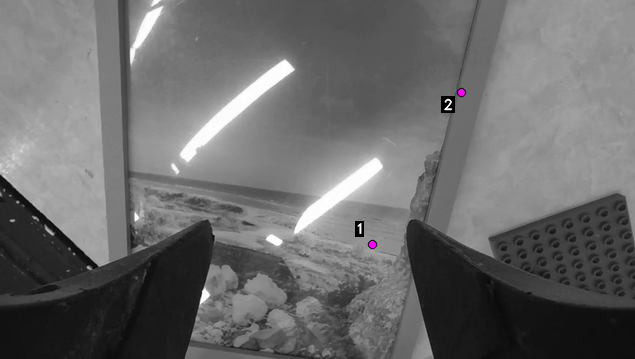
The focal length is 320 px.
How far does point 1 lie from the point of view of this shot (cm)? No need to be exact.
34 cm
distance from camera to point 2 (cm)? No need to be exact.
29 cm
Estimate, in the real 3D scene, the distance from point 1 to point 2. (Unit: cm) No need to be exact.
17 cm
